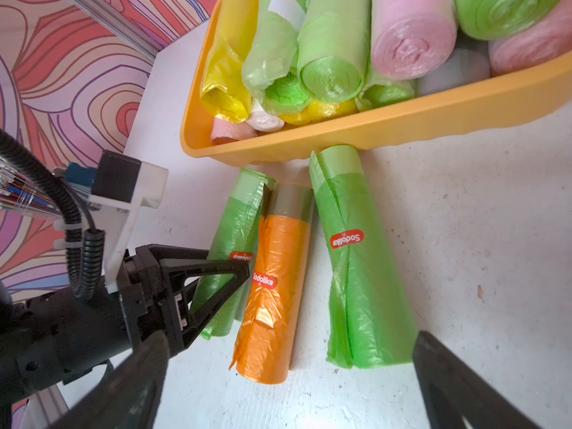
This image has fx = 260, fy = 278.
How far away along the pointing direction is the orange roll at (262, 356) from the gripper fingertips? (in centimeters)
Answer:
7.0 centimeters.
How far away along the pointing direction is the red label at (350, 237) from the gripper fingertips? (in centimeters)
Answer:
9.1 centimeters.
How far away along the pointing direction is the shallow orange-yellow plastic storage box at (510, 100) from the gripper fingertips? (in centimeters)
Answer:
7.9 centimeters.
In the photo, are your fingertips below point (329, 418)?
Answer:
Nope.
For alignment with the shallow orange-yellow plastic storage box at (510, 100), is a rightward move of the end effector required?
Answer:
Yep.
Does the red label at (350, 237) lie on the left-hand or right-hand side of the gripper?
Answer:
Right.
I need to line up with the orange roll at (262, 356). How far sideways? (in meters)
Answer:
0.023 meters left.
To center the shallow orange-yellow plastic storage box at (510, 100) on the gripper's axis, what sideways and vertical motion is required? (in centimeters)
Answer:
11.2 centimeters right, 6.9 centimeters up.
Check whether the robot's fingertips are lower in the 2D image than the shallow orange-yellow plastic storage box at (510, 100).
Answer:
Yep.
